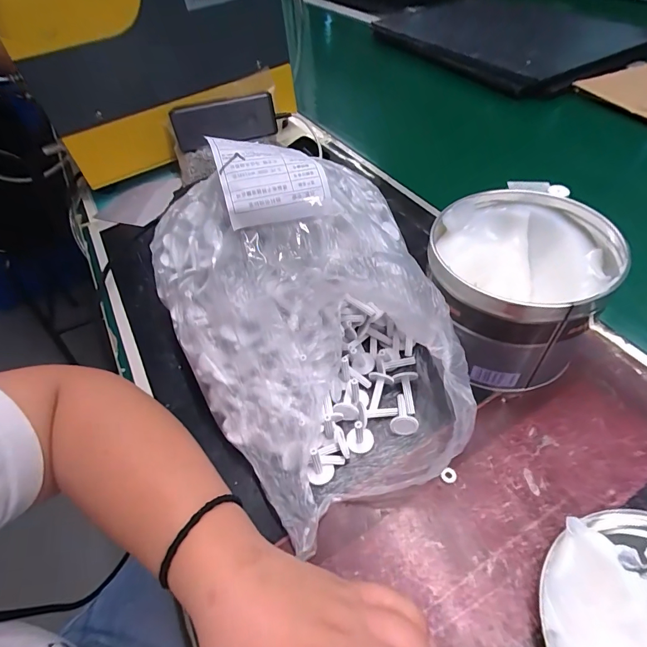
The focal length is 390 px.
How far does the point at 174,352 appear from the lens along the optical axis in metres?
0.378

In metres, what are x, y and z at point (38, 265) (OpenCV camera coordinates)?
(-1.060, -0.214, 1.465)

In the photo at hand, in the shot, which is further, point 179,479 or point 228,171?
point 228,171

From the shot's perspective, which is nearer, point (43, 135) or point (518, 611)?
point (518, 611)

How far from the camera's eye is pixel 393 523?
0.866 feet

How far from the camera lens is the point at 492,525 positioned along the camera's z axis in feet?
0.842

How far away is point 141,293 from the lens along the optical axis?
43.8 cm

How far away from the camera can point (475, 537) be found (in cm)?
25.3

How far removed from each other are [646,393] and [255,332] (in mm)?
306

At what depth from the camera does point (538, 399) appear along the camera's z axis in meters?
0.308

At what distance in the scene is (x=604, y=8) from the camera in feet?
3.177

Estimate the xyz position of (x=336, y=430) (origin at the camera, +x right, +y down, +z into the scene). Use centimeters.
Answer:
(1.0, 8.2, 30.1)

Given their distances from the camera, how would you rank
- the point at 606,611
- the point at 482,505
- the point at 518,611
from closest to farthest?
the point at 606,611 → the point at 518,611 → the point at 482,505

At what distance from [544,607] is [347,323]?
0.721ft

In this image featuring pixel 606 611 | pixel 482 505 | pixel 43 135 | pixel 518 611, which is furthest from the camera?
pixel 43 135

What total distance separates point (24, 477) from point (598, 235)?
1.395ft

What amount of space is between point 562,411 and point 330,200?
236 mm

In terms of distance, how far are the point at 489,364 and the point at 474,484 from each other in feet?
0.284

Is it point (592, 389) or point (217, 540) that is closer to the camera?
point (217, 540)

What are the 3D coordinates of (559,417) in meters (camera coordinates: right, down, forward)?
(0.178, 0.071, 0.297)

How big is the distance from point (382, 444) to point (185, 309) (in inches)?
7.34

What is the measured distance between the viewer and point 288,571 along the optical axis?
0.216 meters

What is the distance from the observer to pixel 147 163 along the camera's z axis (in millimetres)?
573
